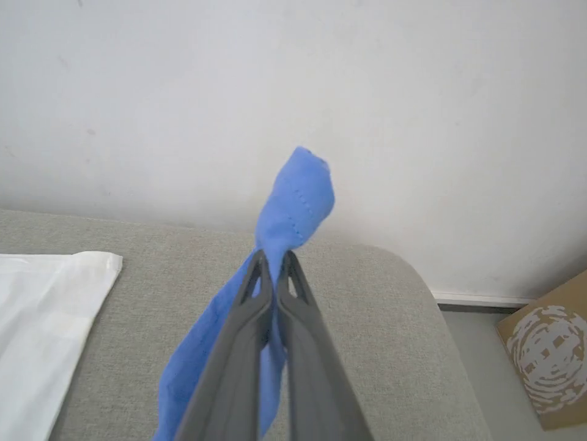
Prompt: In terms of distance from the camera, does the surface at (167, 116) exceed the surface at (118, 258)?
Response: yes

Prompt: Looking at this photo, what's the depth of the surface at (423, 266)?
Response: ~64.9 cm

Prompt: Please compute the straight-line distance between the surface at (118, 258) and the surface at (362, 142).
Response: ~33.4 cm

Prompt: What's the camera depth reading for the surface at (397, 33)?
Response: ~31.5 cm

